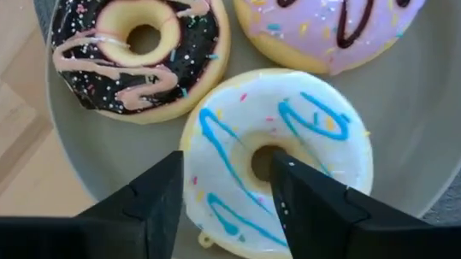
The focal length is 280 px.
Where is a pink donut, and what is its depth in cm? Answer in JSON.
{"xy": [319, 31], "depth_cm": 11.7}
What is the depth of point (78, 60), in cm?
12.6
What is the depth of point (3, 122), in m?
0.16
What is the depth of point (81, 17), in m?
0.13
